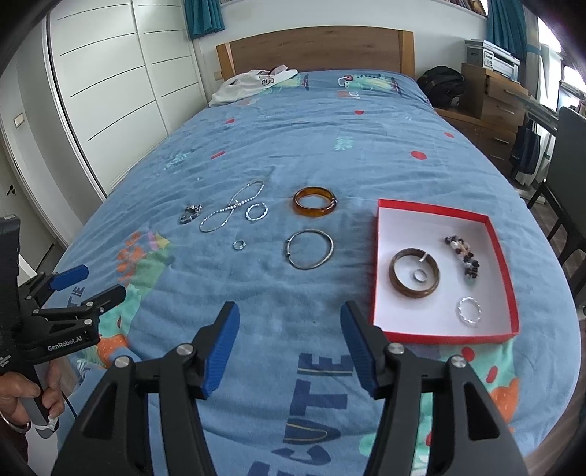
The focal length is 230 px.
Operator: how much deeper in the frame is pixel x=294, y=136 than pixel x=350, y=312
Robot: 50.2cm
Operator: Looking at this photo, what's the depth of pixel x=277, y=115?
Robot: 77.6cm
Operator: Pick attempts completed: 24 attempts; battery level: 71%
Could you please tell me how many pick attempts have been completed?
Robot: 24 pick attempts have been completed.
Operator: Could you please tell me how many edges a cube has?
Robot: Twelve edges.
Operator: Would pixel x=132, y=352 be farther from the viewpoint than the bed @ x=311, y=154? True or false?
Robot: False
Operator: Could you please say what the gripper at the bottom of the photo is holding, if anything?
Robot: It isn't holding anything, as its jaws are open and empty.
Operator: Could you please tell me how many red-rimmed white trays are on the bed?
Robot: Just one.
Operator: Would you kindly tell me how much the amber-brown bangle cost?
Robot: I'm sorry, but I can't tell its price from the photo.
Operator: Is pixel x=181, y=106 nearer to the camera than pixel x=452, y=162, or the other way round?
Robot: Pixel x=452, y=162
